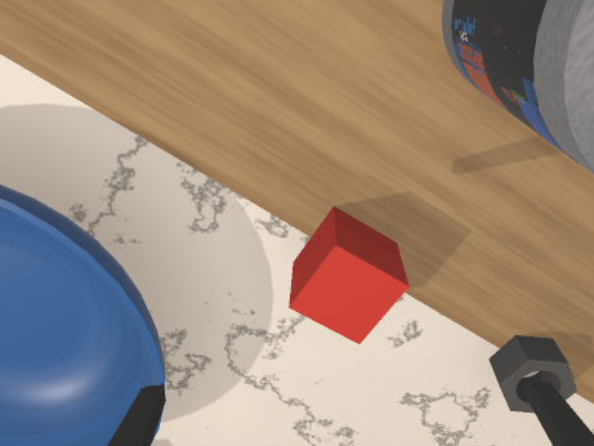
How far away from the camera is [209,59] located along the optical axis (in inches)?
7.34

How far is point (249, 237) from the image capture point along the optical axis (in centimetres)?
22.4

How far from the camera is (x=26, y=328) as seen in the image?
24.8cm

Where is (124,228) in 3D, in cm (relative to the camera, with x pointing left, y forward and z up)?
(7.7, 22.4, -0.2)

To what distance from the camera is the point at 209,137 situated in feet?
0.659

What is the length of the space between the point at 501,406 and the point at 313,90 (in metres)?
0.195

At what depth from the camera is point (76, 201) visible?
219 millimetres

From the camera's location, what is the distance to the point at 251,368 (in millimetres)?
259

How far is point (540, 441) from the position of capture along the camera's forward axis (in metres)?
0.275

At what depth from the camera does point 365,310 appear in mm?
195

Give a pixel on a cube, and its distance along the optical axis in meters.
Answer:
(347, 276), 0.189 meters

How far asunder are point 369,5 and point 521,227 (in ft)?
0.377

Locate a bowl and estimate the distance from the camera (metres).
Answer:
(10, 344), 0.253 metres

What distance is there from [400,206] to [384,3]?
3.26 inches

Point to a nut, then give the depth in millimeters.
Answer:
(528, 360), 225 millimeters

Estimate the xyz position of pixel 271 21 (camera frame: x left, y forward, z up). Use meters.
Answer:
(0.010, 0.179, 0.075)
